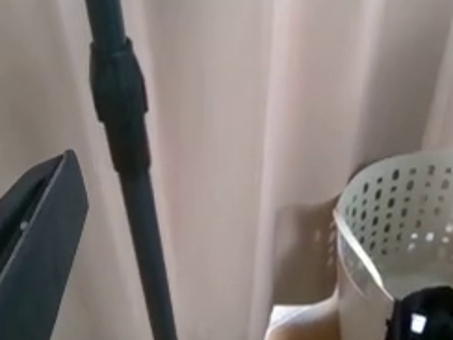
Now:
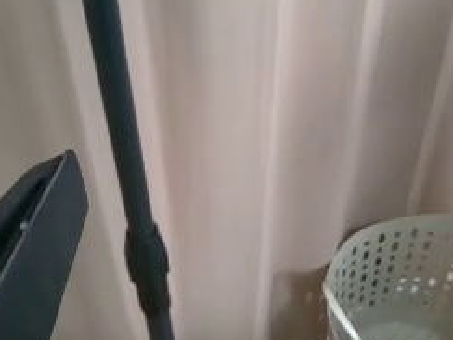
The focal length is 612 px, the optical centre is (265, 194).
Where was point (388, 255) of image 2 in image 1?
[403, 196]
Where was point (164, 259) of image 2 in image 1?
[142, 87]
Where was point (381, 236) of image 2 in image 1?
[395, 173]
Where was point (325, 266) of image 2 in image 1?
[334, 200]
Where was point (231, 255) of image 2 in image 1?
[230, 173]
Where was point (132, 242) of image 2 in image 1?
[99, 53]
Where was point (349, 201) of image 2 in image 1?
[362, 124]
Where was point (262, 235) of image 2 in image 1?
[265, 147]
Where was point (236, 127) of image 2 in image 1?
[236, 3]
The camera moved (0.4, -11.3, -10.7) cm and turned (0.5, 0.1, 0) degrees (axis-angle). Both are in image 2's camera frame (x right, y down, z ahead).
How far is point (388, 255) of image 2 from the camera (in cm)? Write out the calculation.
Match in image 1: (403, 196)
Lens distortion: small
Corrected for the turn = (403, 196) rotated by (-0.5, -0.1, 0) degrees = (402, 201)
Parallax in y = 201 - 255 = -54 px
Pixels from centre = 201 - 194 = 7 px
Depth = (focal length * move down - pixels from centre * move ahead) / parallax = (612 * (-11.3) - 7 * (-10.7)) / (-54) = (-6915.6 - (-74.9)) / (-54) = -6840.7 / (-54) = 126.7 cm
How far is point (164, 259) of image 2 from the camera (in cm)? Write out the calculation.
Match in image 1: (142, 87)
Lens distortion: small
Corrected for the turn = (142, 87) rotated by (-0.5, -0.1, 0) degrees = (141, 92)
Parallax in y = 92 - 259 = -167 px
Pixels from centre = 92 - 194 = -102 px
Depth = (focal length * move down - pixels from centre * move ahead) / parallax = (612 * (-11.3) - (-102) * (-10.7)) / (-167) = (-6915.6 - 1091.4) / (-167) = -8007 / (-167) = 47.9 cm
